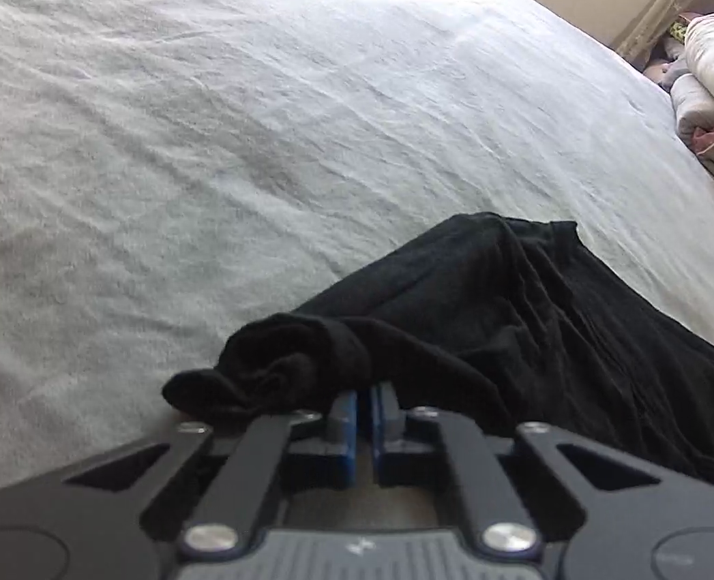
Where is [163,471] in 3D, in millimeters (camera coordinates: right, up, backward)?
(-30, -29, -73)

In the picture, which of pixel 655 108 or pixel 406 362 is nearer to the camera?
pixel 406 362

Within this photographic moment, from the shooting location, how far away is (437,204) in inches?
10.33

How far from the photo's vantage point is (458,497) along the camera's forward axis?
7.2cm

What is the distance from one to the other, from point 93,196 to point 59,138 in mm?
40

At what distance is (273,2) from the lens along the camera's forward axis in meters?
0.37

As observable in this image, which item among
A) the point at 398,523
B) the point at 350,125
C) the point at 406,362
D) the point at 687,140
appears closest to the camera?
the point at 398,523

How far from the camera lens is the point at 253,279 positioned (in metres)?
0.18

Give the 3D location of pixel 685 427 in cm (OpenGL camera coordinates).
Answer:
(17.3, -7.5, -22.2)

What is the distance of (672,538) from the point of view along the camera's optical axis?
55 millimetres

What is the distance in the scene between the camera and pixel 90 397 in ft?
0.42

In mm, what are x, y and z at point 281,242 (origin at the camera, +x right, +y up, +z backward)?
(-30, 18, -200)

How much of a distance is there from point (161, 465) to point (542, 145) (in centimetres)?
39.6

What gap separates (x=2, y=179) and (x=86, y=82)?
0.08m

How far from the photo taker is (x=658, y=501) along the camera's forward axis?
6.3cm

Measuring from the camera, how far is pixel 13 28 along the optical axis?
0.22 metres

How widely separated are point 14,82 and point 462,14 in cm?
58.0

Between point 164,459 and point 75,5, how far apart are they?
1.024 feet

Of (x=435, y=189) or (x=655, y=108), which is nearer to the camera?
(x=435, y=189)

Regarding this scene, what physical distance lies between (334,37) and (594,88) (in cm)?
48.3

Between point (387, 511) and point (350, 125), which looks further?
point (350, 125)

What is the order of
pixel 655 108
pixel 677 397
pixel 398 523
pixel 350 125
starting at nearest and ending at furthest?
1. pixel 398 523
2. pixel 677 397
3. pixel 350 125
4. pixel 655 108

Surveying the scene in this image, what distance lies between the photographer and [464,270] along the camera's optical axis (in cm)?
21.0
